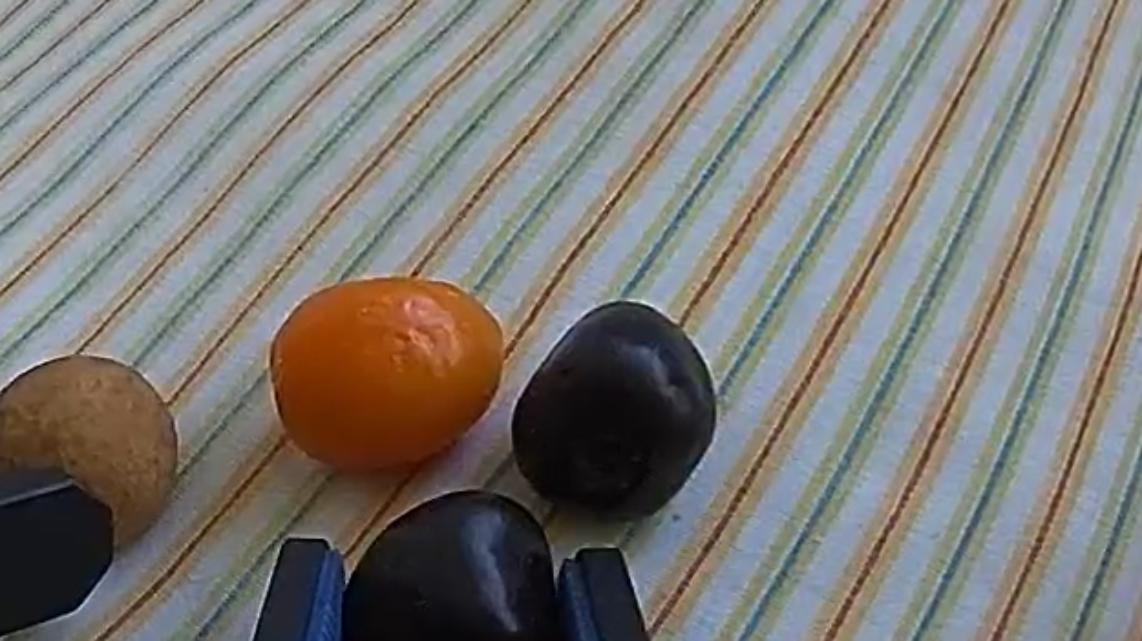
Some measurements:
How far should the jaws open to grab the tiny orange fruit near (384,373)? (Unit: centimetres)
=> roughly 2.8 cm
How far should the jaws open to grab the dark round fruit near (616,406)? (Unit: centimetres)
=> roughly 2.1 cm
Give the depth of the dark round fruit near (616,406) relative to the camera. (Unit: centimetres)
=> roughly 12.5 cm
